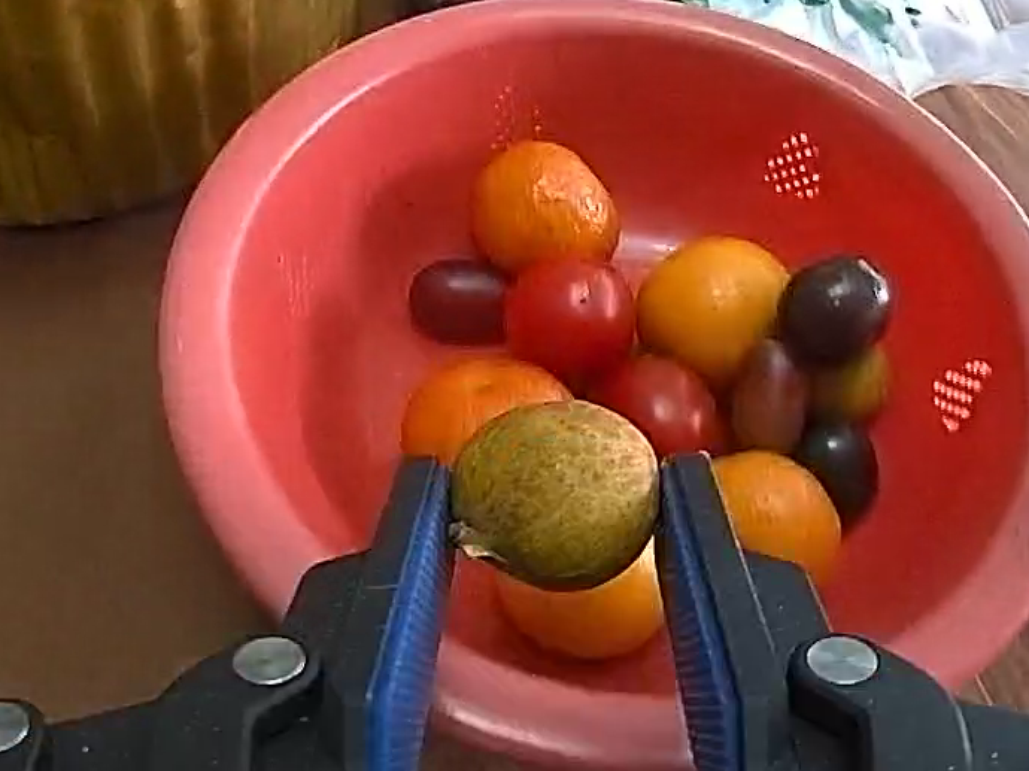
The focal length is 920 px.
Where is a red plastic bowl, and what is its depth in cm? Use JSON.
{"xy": [294, 355], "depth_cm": 19.8}
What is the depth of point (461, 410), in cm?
18.9
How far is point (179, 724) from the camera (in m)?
0.07
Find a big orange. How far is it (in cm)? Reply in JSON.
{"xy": [460, 397], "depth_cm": 19.2}
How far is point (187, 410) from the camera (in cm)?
15.3
